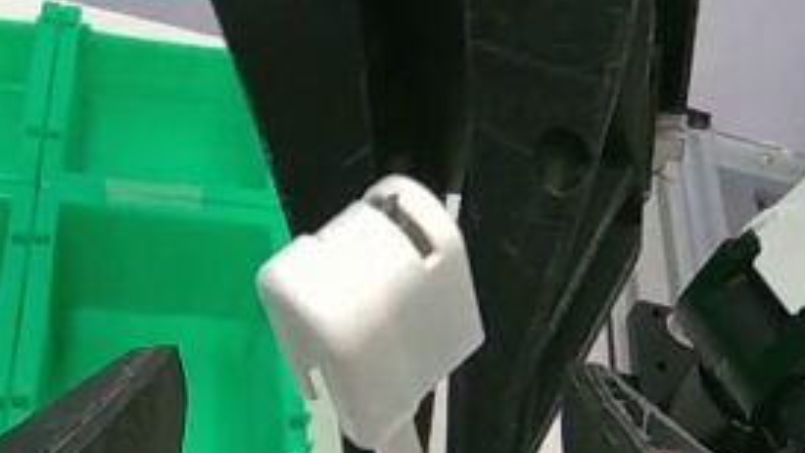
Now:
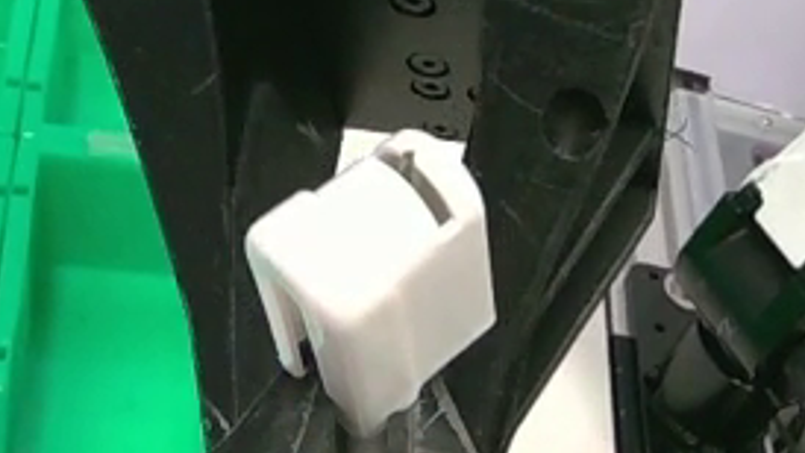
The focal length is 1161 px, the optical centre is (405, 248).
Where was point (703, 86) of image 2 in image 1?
[705, 124]
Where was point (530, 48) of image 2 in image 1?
moved
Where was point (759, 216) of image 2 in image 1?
[757, 263]
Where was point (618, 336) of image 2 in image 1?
[622, 374]
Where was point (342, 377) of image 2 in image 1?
moved
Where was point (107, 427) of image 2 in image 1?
out of view
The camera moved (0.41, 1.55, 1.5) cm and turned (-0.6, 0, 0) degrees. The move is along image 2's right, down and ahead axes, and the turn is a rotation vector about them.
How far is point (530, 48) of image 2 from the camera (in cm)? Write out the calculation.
Match in image 1: it moved, so can't triangulate
Estimated depth ≈ 14.2 cm
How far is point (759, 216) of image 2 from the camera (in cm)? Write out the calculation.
Match in image 1: (757, 263)
Lens distortion: small
Without the rotation = (757, 263) rotated by (0.6, 0, 0) degrees = (757, 251)
Parallax in y = 251 - 216 = 35 px
Pixels from centre = 251 - 248 = 3 px
Depth = (focal length * move down - pixels from centre * move ahead) / parallax = (1161 * 1.55 - 3 * 1.5) / 35 = (1799.55 - 4.5) / 35 = 1795.05 / 35 = 51.3 cm
